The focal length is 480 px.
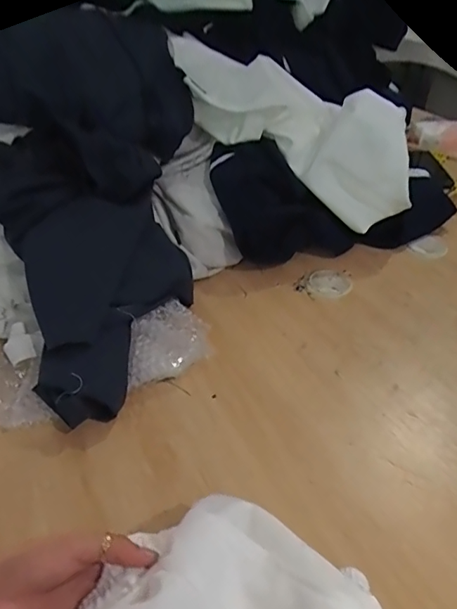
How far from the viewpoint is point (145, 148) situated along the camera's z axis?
2.349ft

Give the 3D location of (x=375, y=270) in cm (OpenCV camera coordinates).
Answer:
(22.4, -5.2, 73.5)

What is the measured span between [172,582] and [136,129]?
600mm

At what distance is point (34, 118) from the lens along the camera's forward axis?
2.209 feet

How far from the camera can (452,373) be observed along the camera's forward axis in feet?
1.90

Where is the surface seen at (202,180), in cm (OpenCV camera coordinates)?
(-4.0, -18.9, 73.6)

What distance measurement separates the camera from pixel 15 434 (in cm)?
51.2

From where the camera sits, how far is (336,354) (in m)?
0.61

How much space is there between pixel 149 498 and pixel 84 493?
0.208ft

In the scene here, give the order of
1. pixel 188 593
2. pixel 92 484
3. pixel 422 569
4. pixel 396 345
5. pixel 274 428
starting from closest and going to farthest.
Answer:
pixel 188 593
pixel 422 569
pixel 92 484
pixel 274 428
pixel 396 345

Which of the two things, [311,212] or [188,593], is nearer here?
[188,593]

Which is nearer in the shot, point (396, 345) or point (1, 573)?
point (1, 573)

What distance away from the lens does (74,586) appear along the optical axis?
0.34m

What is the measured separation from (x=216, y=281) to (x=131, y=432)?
28.0 cm

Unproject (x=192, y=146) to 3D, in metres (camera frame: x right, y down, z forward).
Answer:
(-0.056, -0.245, 0.752)

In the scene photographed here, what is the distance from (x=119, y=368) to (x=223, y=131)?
1.352 ft

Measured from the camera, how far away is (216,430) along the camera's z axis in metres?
0.52

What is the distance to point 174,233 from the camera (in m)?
0.71

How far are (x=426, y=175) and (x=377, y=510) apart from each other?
58.8 centimetres

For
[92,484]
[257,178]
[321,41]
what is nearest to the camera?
[92,484]

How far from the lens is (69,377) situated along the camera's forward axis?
50.4 centimetres

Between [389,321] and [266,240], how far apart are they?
219 mm
